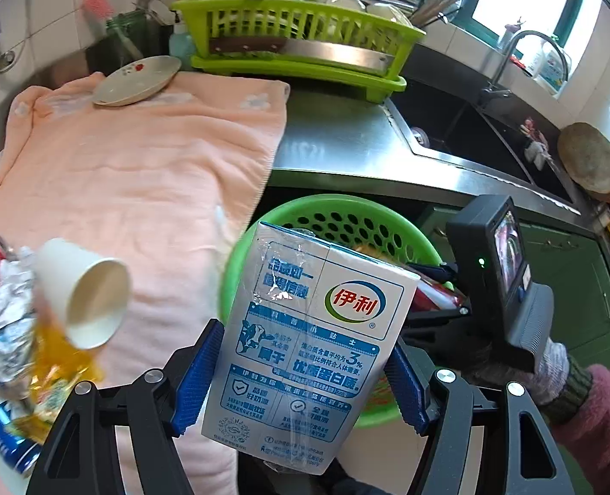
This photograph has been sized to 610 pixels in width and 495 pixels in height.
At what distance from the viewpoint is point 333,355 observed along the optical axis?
0.091m

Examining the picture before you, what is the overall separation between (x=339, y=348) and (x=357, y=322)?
0.037 ft

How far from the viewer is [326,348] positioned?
92mm

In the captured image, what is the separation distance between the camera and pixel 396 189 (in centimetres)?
34.1

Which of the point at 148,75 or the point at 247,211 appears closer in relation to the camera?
the point at 247,211

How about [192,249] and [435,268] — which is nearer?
[192,249]

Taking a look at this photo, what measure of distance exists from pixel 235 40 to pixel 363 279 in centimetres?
40.3

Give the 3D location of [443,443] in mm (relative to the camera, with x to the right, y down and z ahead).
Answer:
(35, 48, 45)

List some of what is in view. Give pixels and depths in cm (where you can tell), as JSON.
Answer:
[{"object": "pink towel", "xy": [148, 171], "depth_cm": 25.5}, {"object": "green perforated basket", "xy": [333, 217], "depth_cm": 35.0}, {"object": "yellow wrapper", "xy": [58, 363]}, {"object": "sink", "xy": [461, 127], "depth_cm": 68.9}, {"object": "blue can", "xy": [3, 432]}, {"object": "paper cup", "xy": [84, 294], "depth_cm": 15.3}]

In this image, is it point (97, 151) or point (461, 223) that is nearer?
point (461, 223)

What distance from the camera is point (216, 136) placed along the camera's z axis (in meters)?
0.290

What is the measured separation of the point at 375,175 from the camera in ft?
1.063

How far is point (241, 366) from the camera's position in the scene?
0.094 meters

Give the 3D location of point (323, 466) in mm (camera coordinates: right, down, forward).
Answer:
(9, 96, 86)

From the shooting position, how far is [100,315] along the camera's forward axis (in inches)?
6.67

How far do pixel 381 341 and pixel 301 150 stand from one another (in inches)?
11.19

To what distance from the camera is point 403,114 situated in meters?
0.703

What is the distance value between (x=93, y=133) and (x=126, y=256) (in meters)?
0.259
